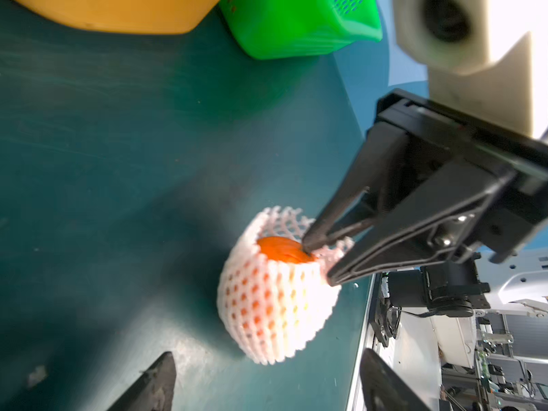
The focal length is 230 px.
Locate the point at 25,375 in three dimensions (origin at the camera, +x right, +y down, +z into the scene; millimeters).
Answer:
(-97, 62, 84)

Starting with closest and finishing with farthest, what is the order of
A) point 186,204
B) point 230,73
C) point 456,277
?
point 186,204, point 230,73, point 456,277

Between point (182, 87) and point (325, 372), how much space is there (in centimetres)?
28.2

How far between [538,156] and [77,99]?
224 millimetres

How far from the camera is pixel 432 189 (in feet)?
0.382

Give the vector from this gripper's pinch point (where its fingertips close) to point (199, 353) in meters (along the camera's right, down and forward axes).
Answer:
(-0.045, 0.031, 0.046)

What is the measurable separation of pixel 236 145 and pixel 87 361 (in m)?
0.164

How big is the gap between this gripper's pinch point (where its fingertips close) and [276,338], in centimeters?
3.6

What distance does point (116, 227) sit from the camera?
12.0 cm

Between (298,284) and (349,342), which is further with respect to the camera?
(349,342)

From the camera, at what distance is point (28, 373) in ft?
0.278

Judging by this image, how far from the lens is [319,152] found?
1.106 ft

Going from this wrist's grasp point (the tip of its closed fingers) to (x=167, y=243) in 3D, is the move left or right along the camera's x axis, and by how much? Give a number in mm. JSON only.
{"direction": "left", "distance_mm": 63}

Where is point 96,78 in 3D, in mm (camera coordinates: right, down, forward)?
(-98, -66, 129)

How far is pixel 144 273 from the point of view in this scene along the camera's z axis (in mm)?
125

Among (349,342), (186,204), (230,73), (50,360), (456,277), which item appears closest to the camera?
(50,360)

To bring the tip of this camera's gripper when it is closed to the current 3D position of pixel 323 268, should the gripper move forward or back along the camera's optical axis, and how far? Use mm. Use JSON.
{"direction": "forward", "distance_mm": 45}

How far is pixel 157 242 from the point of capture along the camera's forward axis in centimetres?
13.4

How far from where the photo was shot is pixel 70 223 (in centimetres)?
10.6

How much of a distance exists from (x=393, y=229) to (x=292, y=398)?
6.60 inches

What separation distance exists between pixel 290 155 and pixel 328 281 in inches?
6.70

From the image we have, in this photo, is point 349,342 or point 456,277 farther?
point 456,277

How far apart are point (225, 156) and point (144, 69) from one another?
7.4 cm

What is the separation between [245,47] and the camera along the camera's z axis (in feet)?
0.760

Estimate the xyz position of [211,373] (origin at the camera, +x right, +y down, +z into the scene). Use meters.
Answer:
(-0.040, 0.100, 0.141)

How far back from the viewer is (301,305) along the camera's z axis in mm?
127
